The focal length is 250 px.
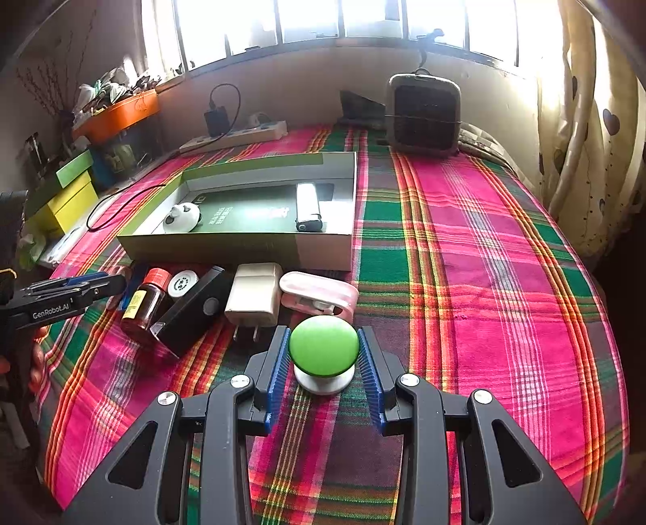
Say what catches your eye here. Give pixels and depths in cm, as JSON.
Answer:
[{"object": "brown red-capped bottle", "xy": [143, 305], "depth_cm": 14.0}, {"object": "silver lighter", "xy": [309, 208], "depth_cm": 22.4}, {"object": "white round toy", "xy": [183, 217], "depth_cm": 23.0}, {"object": "green-topped knob", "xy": [324, 343], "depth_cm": 10.6}, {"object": "green open box", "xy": [242, 246], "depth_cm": 18.0}, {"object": "white charger", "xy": [254, 299], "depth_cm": 14.9}]

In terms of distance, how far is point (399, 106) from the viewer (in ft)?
0.97

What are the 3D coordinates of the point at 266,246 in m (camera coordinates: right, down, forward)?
(-0.040, -0.018, 0.175)

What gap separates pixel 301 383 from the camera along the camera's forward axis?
125mm

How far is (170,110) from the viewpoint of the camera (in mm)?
500

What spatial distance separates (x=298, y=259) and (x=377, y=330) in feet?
0.25

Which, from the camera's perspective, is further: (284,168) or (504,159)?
(504,159)

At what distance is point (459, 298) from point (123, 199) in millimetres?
565

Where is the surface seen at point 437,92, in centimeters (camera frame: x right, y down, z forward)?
(16.7, -25.8, 26.1)

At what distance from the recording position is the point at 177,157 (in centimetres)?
49.8

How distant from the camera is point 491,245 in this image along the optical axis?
19.0cm

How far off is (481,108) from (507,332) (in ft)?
1.76

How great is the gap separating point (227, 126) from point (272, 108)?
11.6 centimetres

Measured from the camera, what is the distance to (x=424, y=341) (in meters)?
0.14

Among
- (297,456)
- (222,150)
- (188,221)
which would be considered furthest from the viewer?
(222,150)

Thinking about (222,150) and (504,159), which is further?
(222,150)

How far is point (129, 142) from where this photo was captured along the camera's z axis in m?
0.44

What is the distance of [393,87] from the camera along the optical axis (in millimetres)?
283
